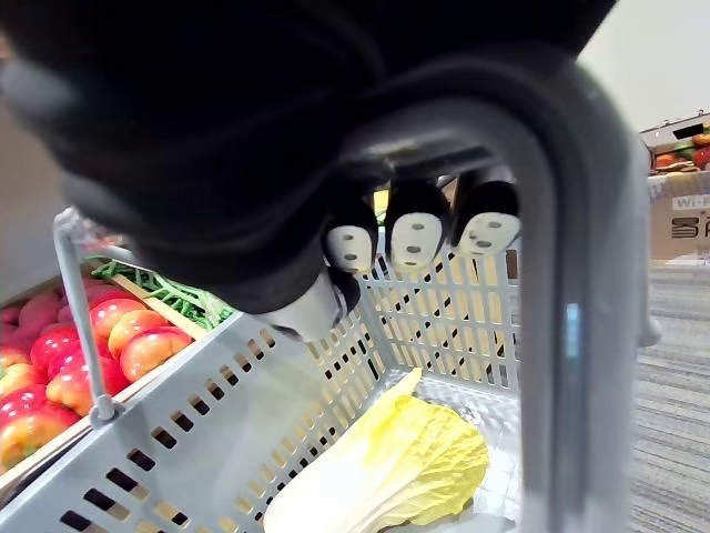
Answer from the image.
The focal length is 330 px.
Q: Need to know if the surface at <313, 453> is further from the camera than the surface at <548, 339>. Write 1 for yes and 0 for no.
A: 1
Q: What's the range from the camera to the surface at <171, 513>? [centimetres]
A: 21.9 centimetres
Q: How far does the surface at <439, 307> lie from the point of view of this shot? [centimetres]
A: 29.8 centimetres
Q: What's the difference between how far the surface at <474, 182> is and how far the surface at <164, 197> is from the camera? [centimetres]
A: 2.9 centimetres
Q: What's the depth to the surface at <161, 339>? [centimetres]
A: 36.8 centimetres
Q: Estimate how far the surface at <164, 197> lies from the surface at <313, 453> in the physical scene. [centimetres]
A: 28.8 centimetres
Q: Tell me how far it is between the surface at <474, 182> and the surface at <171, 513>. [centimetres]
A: 26.7 centimetres
